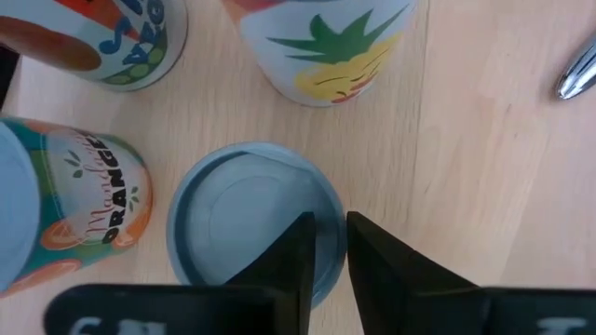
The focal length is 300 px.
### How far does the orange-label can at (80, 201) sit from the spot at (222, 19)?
4.0 inches

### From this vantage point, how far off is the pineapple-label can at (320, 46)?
2.9 inches

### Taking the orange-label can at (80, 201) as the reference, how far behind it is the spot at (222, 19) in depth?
1.8 inches

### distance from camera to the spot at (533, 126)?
6.8 inches

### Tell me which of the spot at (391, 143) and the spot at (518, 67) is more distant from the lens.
the spot at (518, 67)

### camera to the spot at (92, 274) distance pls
5.6 inches

